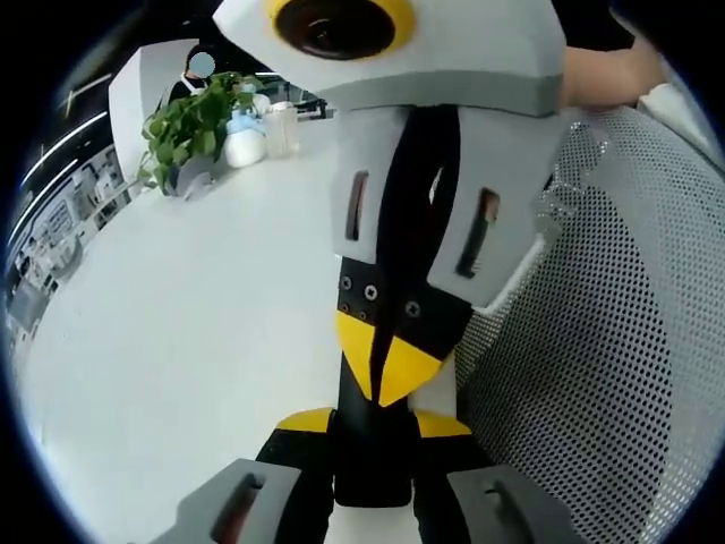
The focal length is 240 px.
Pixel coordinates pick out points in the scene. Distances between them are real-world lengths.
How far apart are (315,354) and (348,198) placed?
5.00 inches

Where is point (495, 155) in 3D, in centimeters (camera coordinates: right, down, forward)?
(3.9, -4.1, 6.1)

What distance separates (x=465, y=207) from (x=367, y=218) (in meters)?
0.040

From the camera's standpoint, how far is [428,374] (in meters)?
0.106

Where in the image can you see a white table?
(170, 330)

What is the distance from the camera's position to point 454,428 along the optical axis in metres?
0.090

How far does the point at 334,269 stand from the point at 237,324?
0.113 metres

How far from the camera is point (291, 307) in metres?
0.211

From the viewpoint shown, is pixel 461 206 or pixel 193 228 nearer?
pixel 461 206

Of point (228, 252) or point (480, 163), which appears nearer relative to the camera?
point (480, 163)

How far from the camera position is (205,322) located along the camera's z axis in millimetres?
197

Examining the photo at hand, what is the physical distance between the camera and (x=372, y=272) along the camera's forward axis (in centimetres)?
10.5

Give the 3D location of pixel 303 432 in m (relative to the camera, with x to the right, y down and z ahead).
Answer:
(-0.029, 0.061, 0.082)

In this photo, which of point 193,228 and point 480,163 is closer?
point 480,163

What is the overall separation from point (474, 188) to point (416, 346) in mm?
69

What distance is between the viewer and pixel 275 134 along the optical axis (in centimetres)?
47.7

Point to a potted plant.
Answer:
[186, 126]

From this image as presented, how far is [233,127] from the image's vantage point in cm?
44.0

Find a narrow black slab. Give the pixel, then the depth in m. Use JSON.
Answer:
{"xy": [372, 464], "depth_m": 0.093}

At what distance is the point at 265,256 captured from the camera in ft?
0.858
